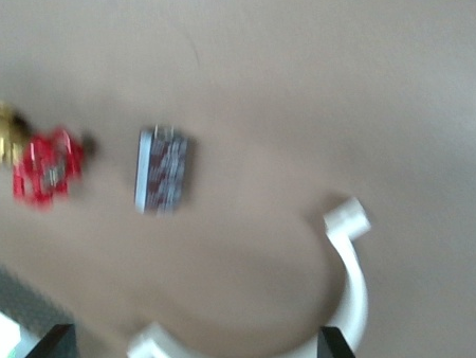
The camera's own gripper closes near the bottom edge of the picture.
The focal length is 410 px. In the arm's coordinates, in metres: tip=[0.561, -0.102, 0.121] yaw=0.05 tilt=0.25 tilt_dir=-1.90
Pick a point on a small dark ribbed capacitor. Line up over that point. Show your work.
Small dark ribbed capacitor: at (164, 168)
Where the gripper would land: (224, 225)
Gap right in the image ≈ -0.035 m
Gap up in the image ≈ 0.044 m
Image right, in the arm's axes = (cos(yaw), sin(yaw)) = (cos(0.05), sin(0.05)) = (0.999, 0.050)
Image up, in the arm's axes = (-sin(yaw), cos(yaw)) = (-0.050, 0.999)
Move = gap right * image right + gap up * image up = -0.035 * (0.999, 0.050) + 0.044 * (-0.050, 0.999) = (-0.037, 0.042) m
Target = tip + move = (0.561, -0.102) + (-0.037, 0.042) = (0.524, -0.060) m
Distance to move = sqrt((-0.037)^2 + 0.042^2) = 0.056 m
Lined up to begin with (within 0.02 m)? 0.056 >= 0.02, so no
